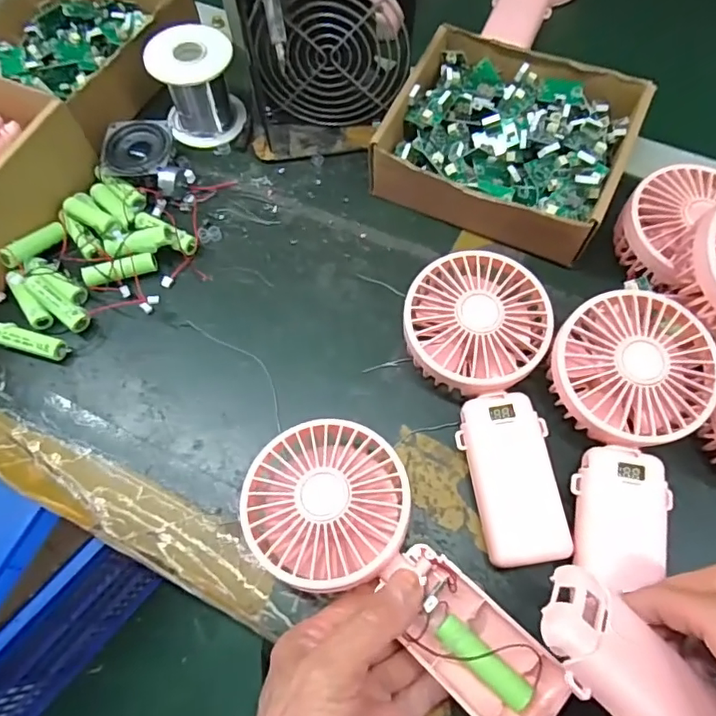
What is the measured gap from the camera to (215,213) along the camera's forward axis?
414mm

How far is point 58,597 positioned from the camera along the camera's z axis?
735 mm

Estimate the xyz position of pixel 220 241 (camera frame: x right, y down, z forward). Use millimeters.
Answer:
(-104, -88, 406)

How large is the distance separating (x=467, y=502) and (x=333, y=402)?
0.340 feet

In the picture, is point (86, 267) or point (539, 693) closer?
point (539, 693)

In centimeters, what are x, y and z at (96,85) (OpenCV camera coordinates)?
(-20.2, -21.0, 41.6)

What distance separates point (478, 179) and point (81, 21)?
36.7cm

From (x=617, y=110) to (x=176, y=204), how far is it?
0.339 m

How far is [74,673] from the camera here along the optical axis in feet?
2.849

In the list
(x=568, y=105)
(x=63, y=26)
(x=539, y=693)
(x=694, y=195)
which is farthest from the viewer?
(x=63, y=26)

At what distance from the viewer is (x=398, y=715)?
0.875 feet

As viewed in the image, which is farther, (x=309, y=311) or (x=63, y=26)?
(x=63, y=26)

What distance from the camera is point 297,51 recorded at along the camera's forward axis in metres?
0.389

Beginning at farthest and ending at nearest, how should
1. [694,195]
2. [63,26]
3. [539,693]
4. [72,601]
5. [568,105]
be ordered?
1. [72,601]
2. [63,26]
3. [568,105]
4. [694,195]
5. [539,693]

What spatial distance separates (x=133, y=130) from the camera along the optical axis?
16.38 inches

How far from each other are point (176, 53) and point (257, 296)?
191mm

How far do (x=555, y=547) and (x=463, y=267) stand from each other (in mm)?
172

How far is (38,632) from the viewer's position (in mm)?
727

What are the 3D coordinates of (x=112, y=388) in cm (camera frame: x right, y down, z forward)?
(-16.4, 2.0, 36.0)

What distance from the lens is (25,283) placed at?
1.204 ft

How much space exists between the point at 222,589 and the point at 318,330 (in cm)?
17.2

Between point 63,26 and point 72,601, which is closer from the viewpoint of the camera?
point 63,26

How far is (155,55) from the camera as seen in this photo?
15.46 inches
